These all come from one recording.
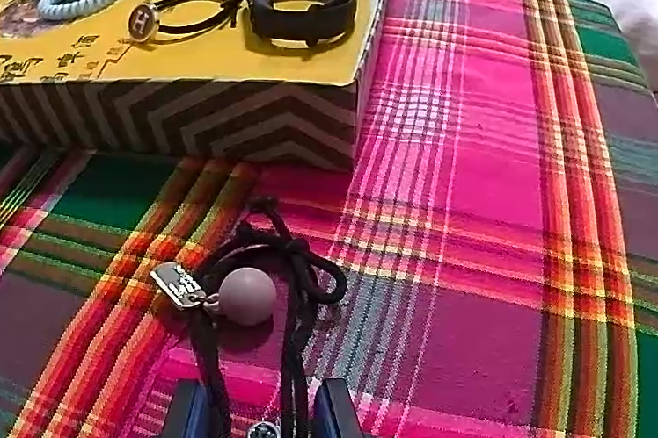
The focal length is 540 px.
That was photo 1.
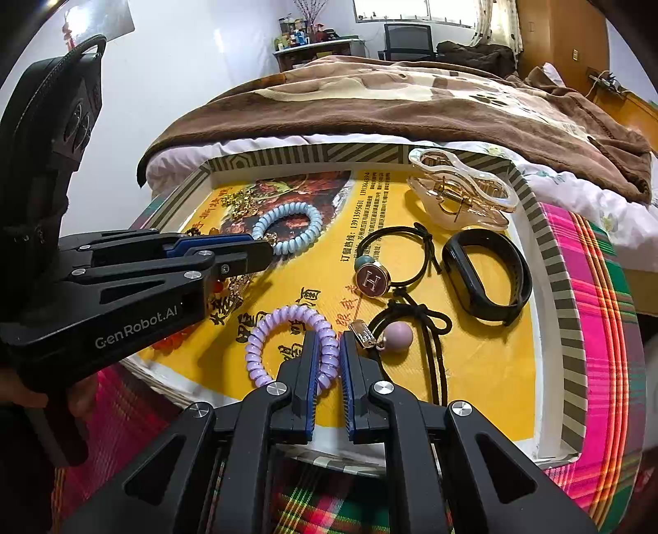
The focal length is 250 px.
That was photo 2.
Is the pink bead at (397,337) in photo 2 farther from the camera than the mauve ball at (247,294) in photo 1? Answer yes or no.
no
